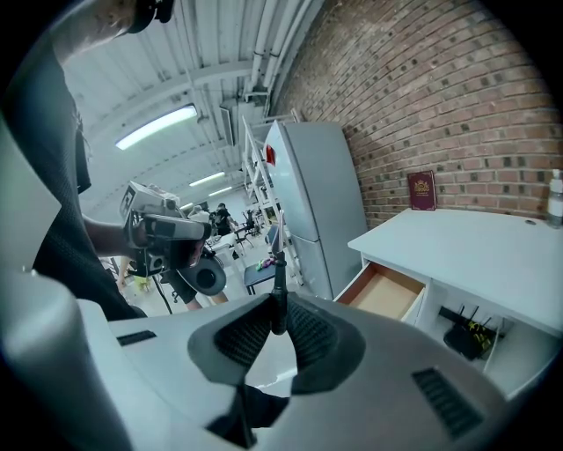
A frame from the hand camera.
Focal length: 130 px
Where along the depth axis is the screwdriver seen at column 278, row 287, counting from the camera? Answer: 108 millimetres
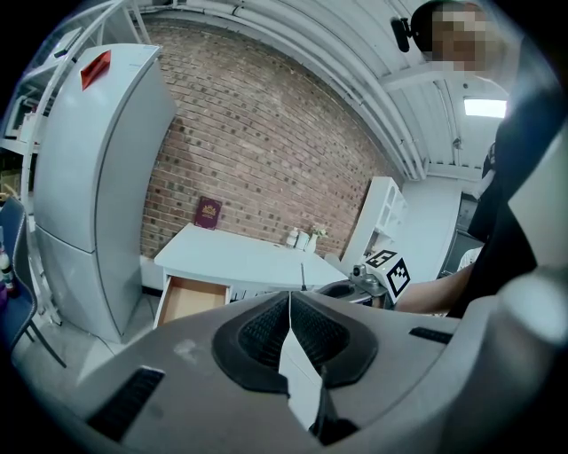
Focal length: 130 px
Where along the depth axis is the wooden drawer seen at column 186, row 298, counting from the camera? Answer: 523 millimetres
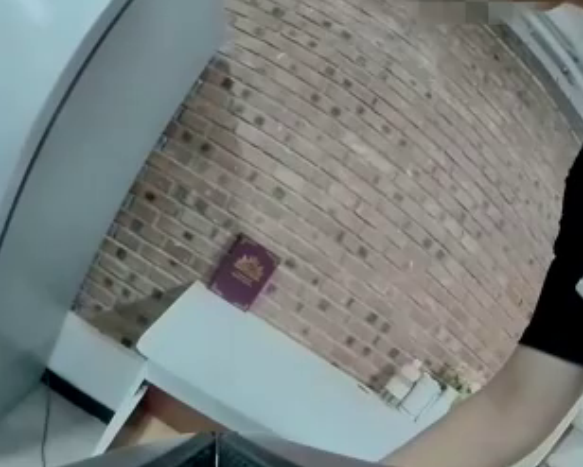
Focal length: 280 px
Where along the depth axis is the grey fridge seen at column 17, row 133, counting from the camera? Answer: 304 millimetres
